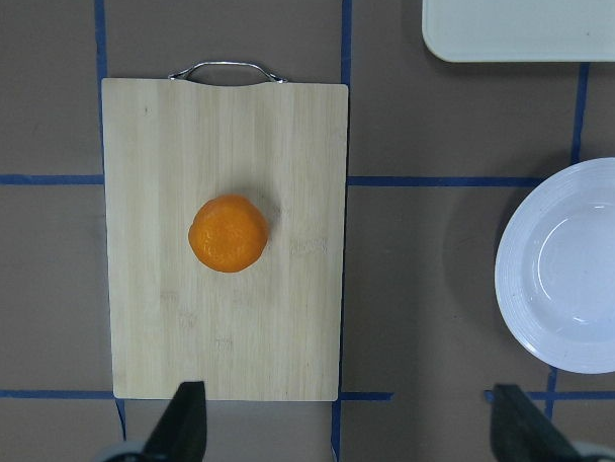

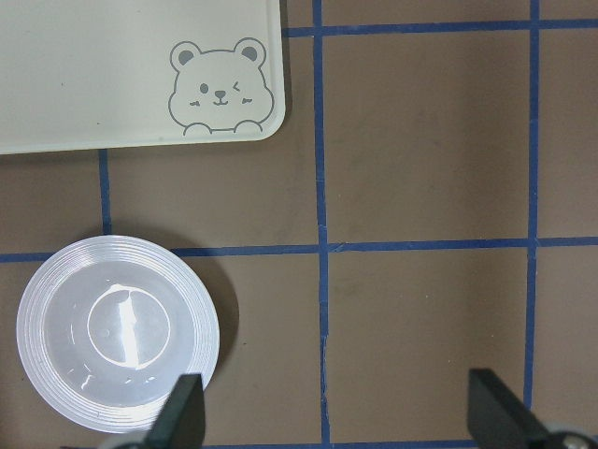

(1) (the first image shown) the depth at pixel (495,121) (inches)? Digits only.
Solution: 18.9
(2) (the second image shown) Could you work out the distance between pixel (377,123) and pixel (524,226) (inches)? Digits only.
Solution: 8.0
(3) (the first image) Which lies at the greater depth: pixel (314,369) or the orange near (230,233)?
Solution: pixel (314,369)
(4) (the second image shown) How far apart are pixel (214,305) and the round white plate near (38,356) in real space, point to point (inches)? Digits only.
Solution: 7.9
